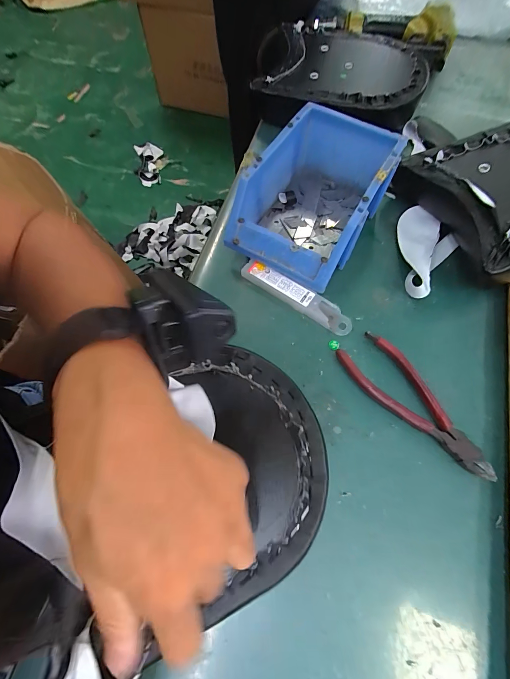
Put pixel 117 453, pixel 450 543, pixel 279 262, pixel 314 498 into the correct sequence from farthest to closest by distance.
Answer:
pixel 279 262 → pixel 450 543 → pixel 314 498 → pixel 117 453

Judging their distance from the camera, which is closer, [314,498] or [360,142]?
[314,498]

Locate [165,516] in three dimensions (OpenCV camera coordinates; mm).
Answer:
(-36, 71, 125)

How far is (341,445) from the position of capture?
273 mm

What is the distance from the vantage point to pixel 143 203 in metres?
1.352

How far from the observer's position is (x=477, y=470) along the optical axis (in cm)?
26.1

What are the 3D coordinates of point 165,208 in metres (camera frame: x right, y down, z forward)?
(-0.382, -0.557, 1.332)

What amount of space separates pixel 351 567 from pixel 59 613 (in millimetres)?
193

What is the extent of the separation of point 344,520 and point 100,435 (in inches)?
8.26

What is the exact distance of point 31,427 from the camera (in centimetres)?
21.7

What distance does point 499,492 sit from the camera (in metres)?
0.254

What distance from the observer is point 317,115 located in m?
0.345

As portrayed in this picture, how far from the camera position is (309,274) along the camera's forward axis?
311mm

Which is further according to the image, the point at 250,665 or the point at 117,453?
the point at 250,665

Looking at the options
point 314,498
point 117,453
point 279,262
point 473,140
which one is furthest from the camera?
point 473,140

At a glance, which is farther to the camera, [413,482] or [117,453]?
[413,482]

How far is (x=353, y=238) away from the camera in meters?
0.290

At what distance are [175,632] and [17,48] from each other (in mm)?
2600

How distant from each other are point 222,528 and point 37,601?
0.389 ft

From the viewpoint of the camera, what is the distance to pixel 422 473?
0.865 ft

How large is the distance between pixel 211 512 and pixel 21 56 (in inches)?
99.31

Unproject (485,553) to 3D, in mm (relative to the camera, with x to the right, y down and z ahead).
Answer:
(177, 165, 241)

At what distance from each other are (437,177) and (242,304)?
25.5cm
